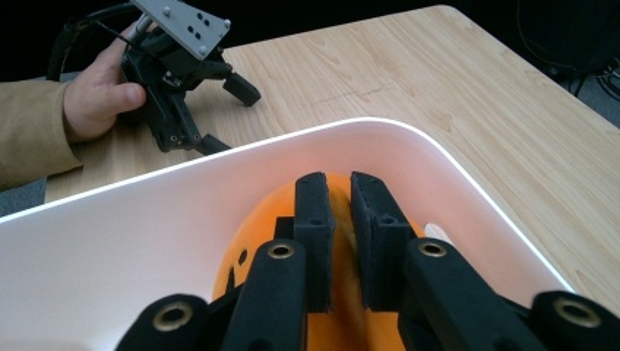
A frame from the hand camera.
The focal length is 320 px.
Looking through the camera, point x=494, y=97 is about 0.390 metres away.
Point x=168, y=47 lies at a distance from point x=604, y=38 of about 1.604 metres.
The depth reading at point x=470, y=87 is 0.401 metres.
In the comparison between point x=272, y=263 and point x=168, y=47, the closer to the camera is point x=272, y=263.
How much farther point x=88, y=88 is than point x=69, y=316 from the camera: 0.100 metres.
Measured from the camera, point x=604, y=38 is 1.196 metres away.
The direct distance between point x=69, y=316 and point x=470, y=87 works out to 0.450 metres.
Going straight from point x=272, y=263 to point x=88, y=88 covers 0.298 metres.
